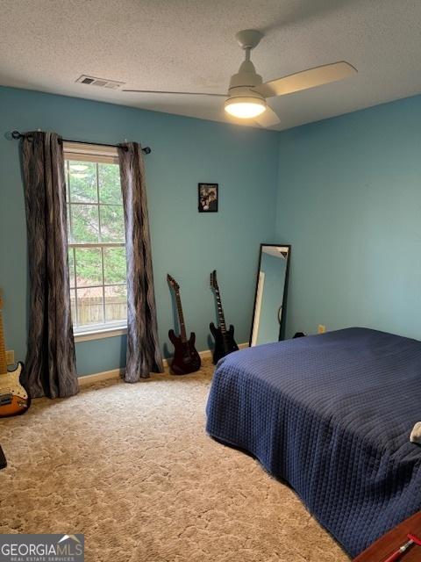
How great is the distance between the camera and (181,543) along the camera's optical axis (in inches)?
68.9

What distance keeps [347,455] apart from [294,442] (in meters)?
0.34

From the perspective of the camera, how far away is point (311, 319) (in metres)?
4.02

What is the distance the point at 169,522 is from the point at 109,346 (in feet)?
6.18

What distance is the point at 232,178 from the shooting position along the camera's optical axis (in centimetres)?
405

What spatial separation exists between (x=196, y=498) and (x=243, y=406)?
1.95 feet

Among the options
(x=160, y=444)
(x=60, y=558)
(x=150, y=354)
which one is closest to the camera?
(x=60, y=558)

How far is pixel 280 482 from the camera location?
7.18ft

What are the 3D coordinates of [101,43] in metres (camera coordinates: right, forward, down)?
(-0.59, 2.11, -1.29)

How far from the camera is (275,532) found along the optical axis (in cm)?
183

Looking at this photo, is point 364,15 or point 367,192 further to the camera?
point 367,192

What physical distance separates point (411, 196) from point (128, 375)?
2817mm

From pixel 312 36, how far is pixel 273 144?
227 centimetres

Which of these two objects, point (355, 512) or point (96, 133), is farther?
point (96, 133)

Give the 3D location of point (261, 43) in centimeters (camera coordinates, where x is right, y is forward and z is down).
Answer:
(28, 211, -129)

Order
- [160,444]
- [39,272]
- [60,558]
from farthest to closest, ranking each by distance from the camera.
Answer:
[39,272], [160,444], [60,558]

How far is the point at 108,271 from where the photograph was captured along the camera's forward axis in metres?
3.55

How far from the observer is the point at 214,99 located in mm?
3102

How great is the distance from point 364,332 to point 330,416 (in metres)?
1.53

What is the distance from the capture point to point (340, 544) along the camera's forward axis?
5.76 ft

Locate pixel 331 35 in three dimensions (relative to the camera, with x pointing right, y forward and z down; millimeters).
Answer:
(627, 2016, -1274)

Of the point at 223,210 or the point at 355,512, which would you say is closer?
the point at 355,512

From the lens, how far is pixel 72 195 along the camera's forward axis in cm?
330
